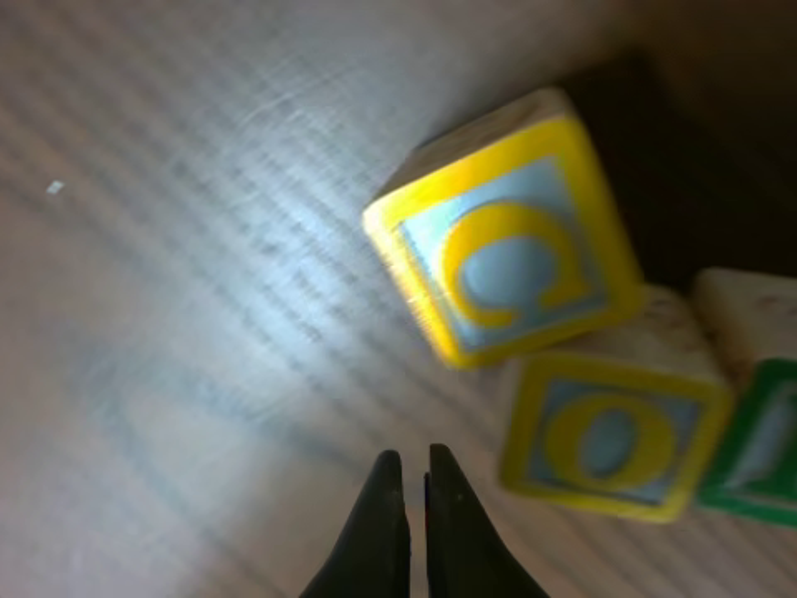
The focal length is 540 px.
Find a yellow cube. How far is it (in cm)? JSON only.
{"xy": [492, 221], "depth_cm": 7.1}
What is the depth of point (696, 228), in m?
0.095
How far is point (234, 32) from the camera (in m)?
0.096
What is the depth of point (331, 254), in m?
0.112
